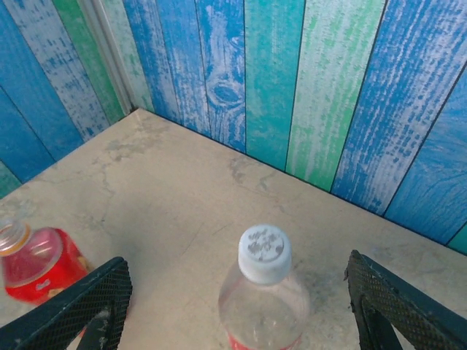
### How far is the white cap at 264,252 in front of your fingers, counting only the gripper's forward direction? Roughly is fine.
5 cm

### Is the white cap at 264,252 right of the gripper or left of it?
right

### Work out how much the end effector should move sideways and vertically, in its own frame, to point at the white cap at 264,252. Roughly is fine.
right: 1 cm; down: 4 cm

